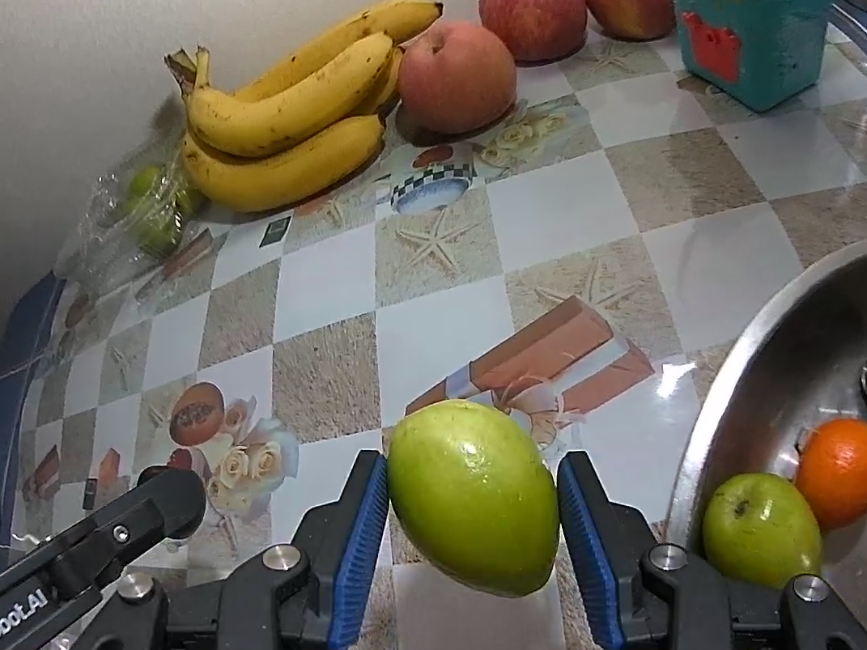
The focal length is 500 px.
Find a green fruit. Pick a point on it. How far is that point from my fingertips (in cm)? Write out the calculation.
Where the fingertips would meet: at (471, 474), depth ≈ 12.9 cm
Green fruit: at (472, 490), depth ≈ 10.4 cm
Forward = object depth - fingertip depth = 10.4 - 12.9 = -2.5 cm
Right of the fingertips ≈ 0.0 cm
Down from the fingertips ≈ -0.3 cm
Distance = √(forward² + right² + down²) = √((-2.5)² + 0.0² + (-0.3)²) = 2.5 cm
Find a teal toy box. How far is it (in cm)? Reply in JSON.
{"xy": [751, 45], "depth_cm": 19.1}
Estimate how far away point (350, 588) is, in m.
0.075
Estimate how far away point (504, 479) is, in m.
0.106
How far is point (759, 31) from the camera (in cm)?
18.0
